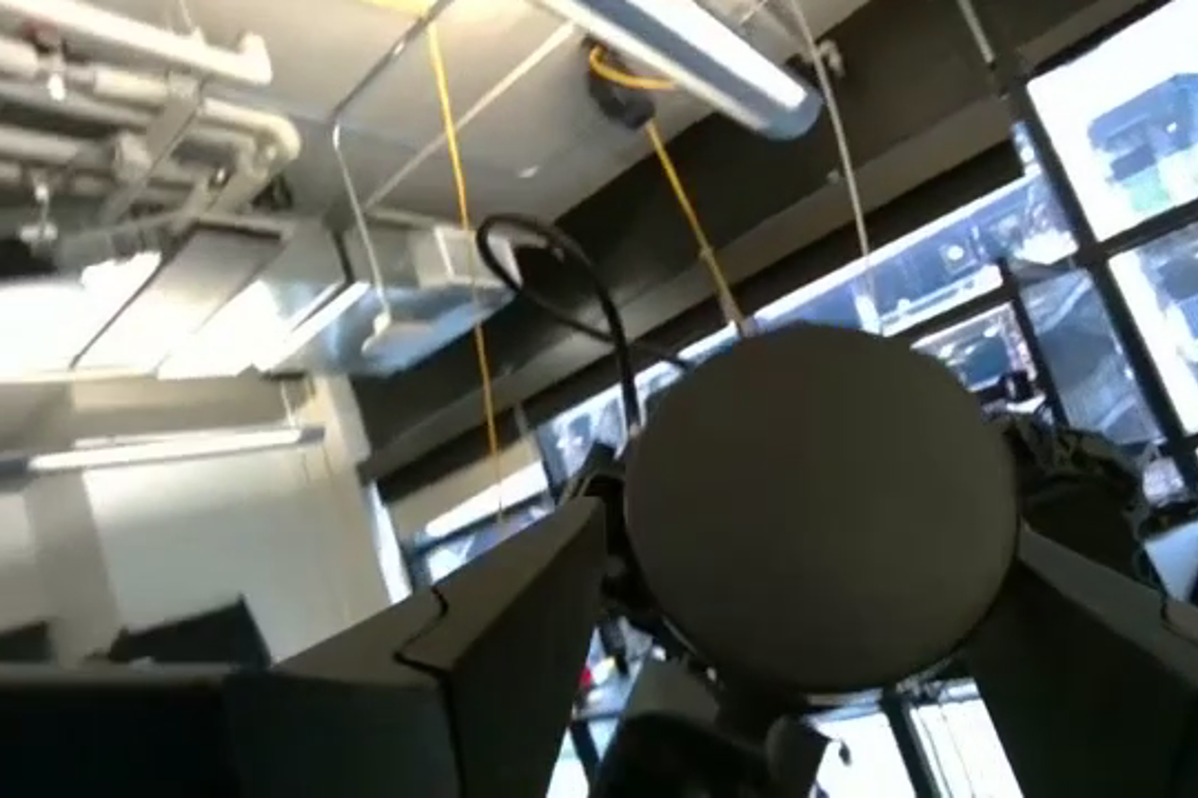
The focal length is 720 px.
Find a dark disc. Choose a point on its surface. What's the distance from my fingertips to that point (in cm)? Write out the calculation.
Where the fingertips would meet: at (770, 532), depth ≈ 11.0 cm
Dark disc: at (821, 502), depth ≈ 8.8 cm
Ahead = object depth − fingertip depth = 8.8 − 11.0 = -2.2 cm
Right of the fingertips ≈ 0.4 cm
Down from the fingertips ≈ -0.7 cm
Distance = √(ahead² + right² + down²) = √((-2.2)² + 0.4² + (-0.7)²) = 2.3 cm
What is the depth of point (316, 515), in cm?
458.9
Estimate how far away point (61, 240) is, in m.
2.38
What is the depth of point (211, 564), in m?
4.09
